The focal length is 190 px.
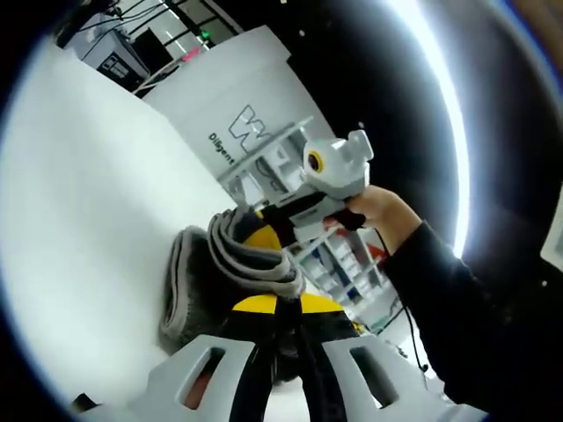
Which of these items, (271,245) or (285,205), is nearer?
(271,245)

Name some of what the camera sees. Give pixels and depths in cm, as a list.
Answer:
- white panel (224, 97): 212.7 cm

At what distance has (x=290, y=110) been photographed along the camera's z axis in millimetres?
2568

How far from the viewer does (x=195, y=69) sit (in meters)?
1.717

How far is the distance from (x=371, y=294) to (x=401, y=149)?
3.565 metres

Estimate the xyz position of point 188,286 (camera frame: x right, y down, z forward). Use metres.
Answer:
(-0.076, 0.061, 0.126)

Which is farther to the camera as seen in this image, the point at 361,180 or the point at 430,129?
the point at 430,129

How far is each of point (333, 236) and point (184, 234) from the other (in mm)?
3026

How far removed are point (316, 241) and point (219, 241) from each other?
8.260ft

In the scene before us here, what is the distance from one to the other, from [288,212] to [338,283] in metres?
3.874

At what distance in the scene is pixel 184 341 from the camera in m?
0.083

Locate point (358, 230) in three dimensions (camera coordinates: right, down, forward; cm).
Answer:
(121.1, 34.4, 288.7)

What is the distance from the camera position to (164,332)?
8.6cm

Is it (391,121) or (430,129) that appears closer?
(430,129)

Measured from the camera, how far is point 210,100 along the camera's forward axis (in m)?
2.036

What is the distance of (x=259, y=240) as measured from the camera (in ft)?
0.683

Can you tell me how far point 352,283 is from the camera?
3179 mm

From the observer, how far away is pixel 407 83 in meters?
1.394
